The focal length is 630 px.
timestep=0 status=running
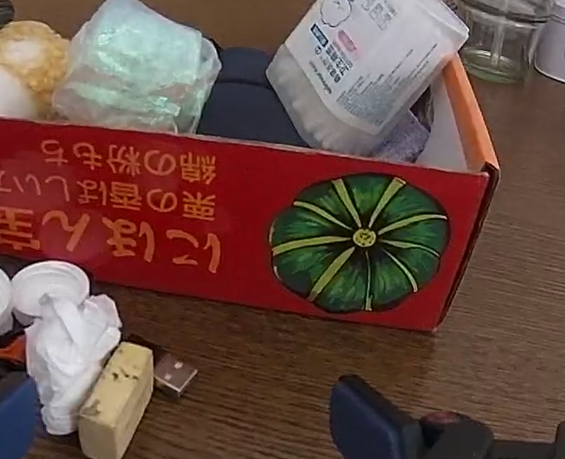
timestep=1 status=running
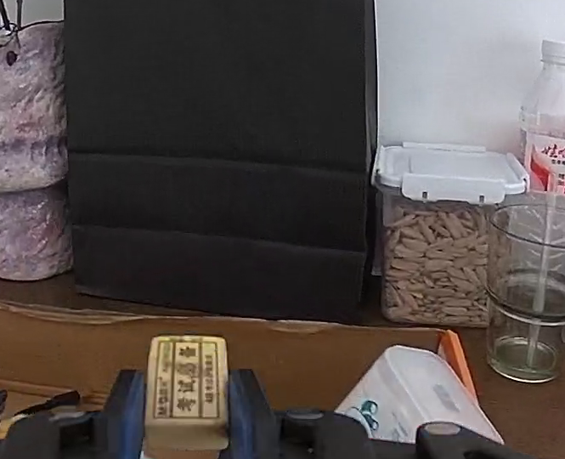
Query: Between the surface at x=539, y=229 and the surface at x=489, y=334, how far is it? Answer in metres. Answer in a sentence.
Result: My estimate is 0.084 meters.
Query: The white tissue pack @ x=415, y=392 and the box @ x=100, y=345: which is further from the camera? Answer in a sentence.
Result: The box is further away.
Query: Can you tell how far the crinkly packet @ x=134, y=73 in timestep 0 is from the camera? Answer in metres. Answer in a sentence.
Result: I'd estimate 0.228 meters.
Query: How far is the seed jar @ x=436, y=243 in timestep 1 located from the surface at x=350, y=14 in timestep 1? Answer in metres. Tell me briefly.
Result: Estimated: 0.180 meters.
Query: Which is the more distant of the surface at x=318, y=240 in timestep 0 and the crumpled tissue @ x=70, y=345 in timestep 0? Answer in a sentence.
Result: The surface at x=318, y=240 in timestep 0 sits farther back.
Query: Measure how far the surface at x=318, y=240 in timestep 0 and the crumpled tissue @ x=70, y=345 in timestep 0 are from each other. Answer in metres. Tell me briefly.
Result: Straight line: 0.088 meters.
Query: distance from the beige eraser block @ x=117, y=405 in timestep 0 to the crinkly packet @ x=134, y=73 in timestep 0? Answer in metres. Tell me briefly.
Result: 0.125 meters
